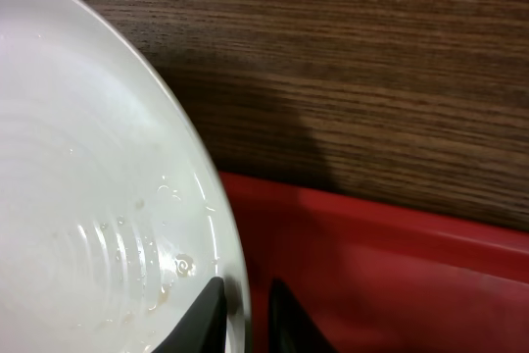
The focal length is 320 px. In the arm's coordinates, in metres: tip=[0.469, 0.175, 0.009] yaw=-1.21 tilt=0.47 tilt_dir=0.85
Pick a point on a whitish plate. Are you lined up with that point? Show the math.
Whitish plate: pixel (74, 166)
Where the gripper would land: (246, 292)
Error right in the picture ≈ -0.060 m
Error up in the picture ≈ 0.037 m
Picture right, in the arm's axes = (cos(yaw), sin(yaw)) = (cos(-1.21), sin(-1.21)) = (0.353, -0.936)
Picture up, in the arm's axes = (-sin(yaw), cos(yaw)) = (0.936, 0.353)
Move = error right * picture right + error up * picture up = -0.060 * (0.353, -0.936) + 0.037 * (0.936, 0.353) = (0.013, 0.069) m
Target = tip + move = (0.469, 0.175) + (0.013, 0.069) = (0.482, 0.244) m
Distance to move = sqrt(0.013^2 + 0.069^2) = 0.070 m
Lined up (within 0.02 m)? 0.070 >= 0.02, so no
